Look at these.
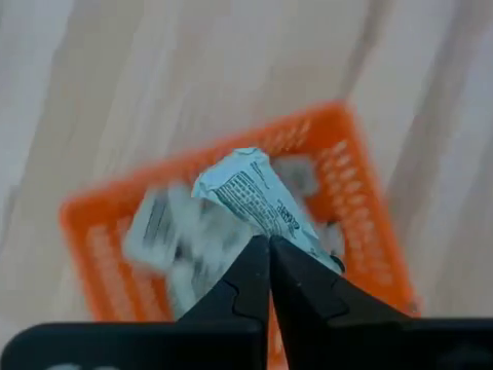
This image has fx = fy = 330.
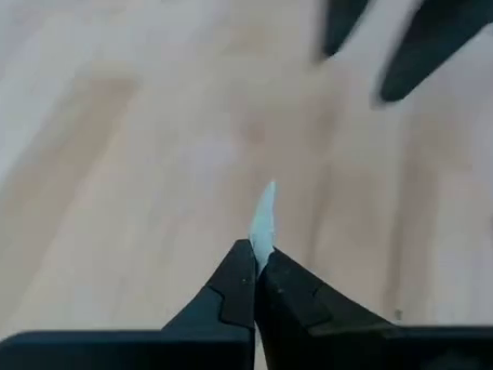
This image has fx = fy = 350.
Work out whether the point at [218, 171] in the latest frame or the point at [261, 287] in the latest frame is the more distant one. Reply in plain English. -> I'd go with the point at [218, 171] in the latest frame.
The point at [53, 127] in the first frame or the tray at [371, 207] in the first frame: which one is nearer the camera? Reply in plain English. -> That's the tray at [371, 207] in the first frame.
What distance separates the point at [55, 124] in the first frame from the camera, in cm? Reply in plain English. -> 21.8 centimetres.
